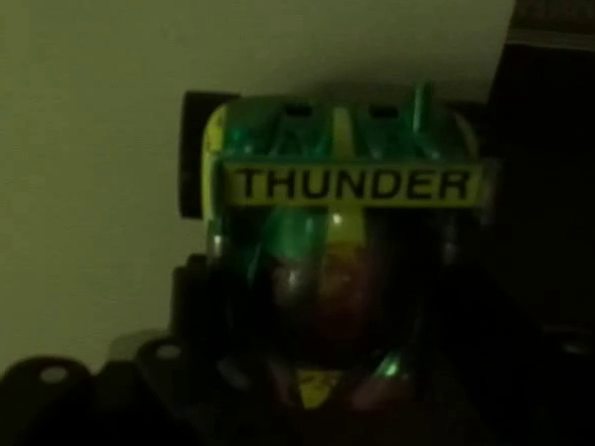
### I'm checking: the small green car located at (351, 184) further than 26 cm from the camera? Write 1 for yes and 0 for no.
0

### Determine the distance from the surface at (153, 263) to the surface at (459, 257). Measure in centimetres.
Estimated: 9.3 cm.

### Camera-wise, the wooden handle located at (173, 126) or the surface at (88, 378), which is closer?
This image doesn't seem to have a wooden handle in it.

